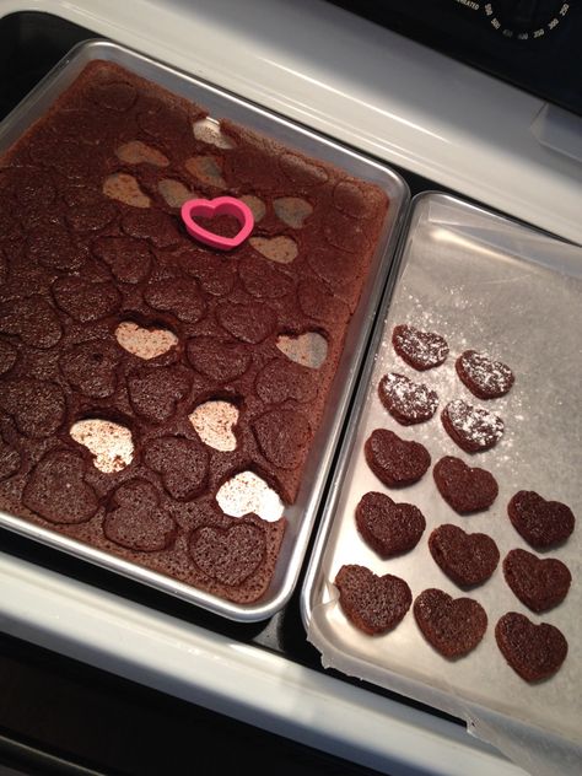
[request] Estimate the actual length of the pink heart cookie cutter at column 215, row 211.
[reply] About 59 millimeters
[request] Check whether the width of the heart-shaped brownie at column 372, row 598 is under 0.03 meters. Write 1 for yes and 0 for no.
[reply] 0
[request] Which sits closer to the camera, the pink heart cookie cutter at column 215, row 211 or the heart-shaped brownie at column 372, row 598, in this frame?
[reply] The heart-shaped brownie
